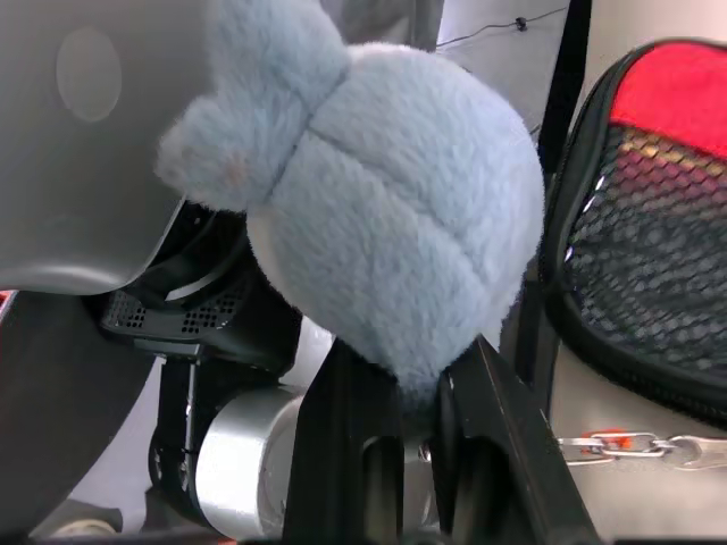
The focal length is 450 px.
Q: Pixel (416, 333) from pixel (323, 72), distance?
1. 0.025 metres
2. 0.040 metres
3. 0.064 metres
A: 2
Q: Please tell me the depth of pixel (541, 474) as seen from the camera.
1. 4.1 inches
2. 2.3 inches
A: 2
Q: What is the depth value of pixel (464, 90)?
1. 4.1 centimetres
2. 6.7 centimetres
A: 2
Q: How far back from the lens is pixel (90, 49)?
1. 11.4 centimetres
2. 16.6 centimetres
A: 1
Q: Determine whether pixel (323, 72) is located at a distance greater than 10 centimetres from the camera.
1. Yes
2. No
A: 2
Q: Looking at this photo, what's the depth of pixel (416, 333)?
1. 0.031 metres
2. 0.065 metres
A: 2
